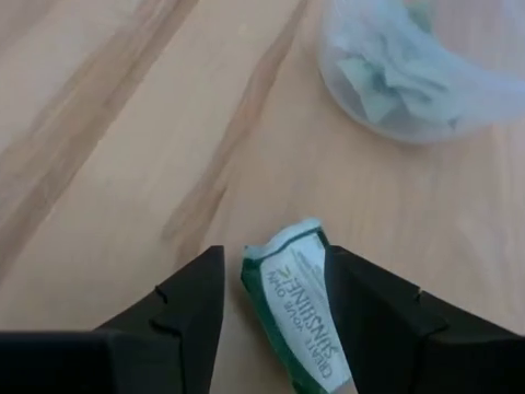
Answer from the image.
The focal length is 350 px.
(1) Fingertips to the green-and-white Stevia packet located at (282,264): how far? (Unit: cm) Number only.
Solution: 0.6
